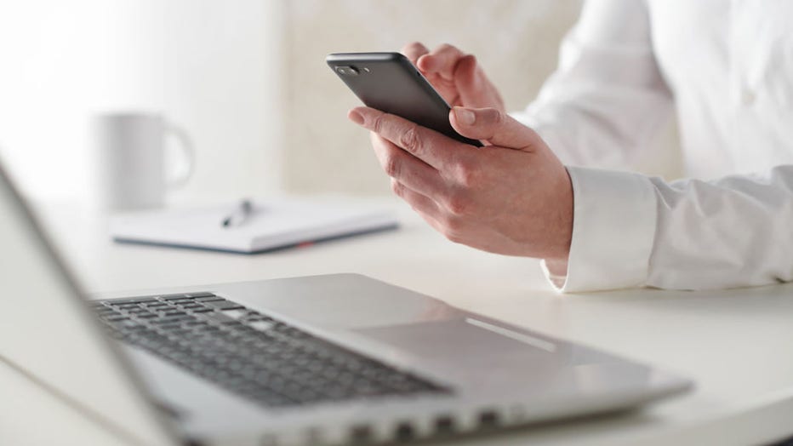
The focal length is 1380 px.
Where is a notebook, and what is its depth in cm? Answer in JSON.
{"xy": [255, 226], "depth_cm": 123.3}
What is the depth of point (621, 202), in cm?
99.0
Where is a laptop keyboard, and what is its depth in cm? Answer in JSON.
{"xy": [253, 351], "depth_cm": 73.7}
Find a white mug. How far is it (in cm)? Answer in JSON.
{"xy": [136, 160], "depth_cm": 146.4}
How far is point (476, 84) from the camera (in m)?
1.23
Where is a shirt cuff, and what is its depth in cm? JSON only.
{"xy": [608, 231], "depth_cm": 99.2}
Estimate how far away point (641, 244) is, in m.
1.00
